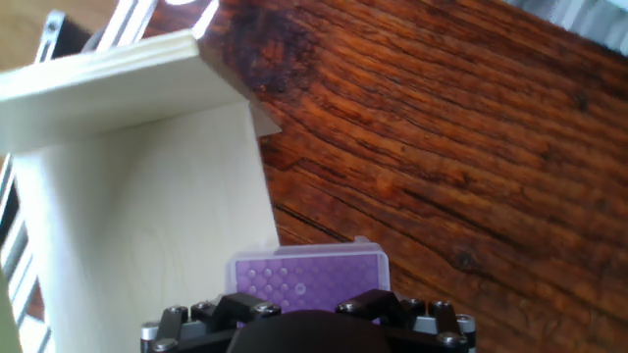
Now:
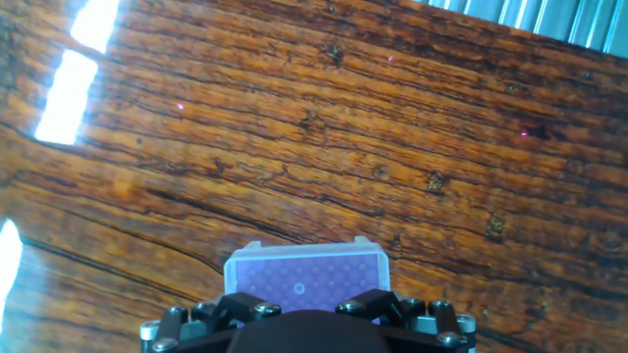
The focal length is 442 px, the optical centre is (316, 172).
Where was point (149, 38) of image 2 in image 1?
[426, 66]
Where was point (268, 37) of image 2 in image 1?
[527, 79]
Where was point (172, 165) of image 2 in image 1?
[427, 172]
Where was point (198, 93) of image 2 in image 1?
[459, 117]
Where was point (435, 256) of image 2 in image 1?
out of view
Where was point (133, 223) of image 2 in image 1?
[387, 214]
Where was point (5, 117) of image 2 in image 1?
[297, 113]
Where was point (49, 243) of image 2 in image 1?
[316, 221]
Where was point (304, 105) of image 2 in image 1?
[547, 139]
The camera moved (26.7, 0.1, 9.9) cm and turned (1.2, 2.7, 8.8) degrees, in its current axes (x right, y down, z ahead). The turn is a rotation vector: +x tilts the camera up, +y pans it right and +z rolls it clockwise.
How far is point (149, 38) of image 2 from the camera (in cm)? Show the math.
Same point in image 1: (426, 66)
Lens distortion: small
Corrected for the turn = (426, 66) rotated by (-1.2, -2.7, -8.8) degrees = (387, 63)
Shift in x = 387 − 149 = 238 px
Pixels from centre = 387 − 316 = 71 px
Depth = (focal length × move right − pixels from centre × move ahead) ÷ shift = (442 × 26.7 − 71 × 9.9) ÷ 238 = (11801.4 − 702.9) ÷ 238 = 11098.5 ÷ 238 = 46.6 cm
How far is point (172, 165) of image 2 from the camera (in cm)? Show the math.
Same point in image 1: (427, 172)
Lens distortion: small
Corrected for the turn = (427, 172) rotated by (-1.2, -2.7, -8.8) degrees = (405, 166)
Shift in x = 405 − 172 = 233 px
Pixels from centre = 405 − 316 = 89 px
Depth = (focal length × move right − pixels from centre × move ahead) ÷ shift = (442 × 26.7 − 89 × 9.9) ÷ 233 = (11801.4 − 881.1) ÷ 233 = 10920.3 ÷ 233 = 46.9 cm
